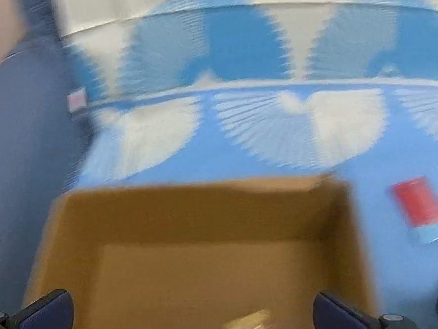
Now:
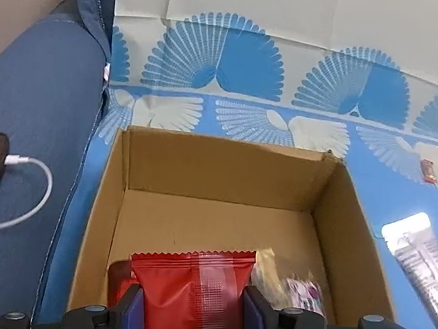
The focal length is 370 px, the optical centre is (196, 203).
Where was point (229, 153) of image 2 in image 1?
[197, 198]
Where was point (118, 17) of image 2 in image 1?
[73, 34]
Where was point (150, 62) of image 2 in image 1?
[127, 71]
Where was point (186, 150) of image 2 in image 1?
[146, 202]
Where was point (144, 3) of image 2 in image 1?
[95, 9]
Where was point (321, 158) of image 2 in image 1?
[318, 184]
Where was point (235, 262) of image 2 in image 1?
moved
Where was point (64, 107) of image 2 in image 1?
[20, 170]
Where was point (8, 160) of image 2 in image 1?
out of view
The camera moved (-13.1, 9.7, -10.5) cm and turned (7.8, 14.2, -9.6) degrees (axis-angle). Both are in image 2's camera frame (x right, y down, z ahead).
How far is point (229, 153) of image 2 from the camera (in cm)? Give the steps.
Match in image 1: (197, 198)
Lens distortion: small
Corrected for the turn = (197, 198) rotated by (-7.8, -14.2, 9.6) degrees = (100, 242)
Disparity in x = 100 - 229 = -129 px
Pixels from centre = 100 - 196 = -96 px
Depth = (focal length * move right - pixels from centre * move ahead) / disparity = (370 * (-13.1) - (-96) * (-10.5)) / (-129) = (-4847 - 1008) / (-129) = -5855 / (-129) = 45.4 cm
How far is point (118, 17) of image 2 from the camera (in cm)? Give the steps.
Match in image 1: (73, 34)
Lens distortion: too large to triangulate
Depth by eye ~ 58.6 cm
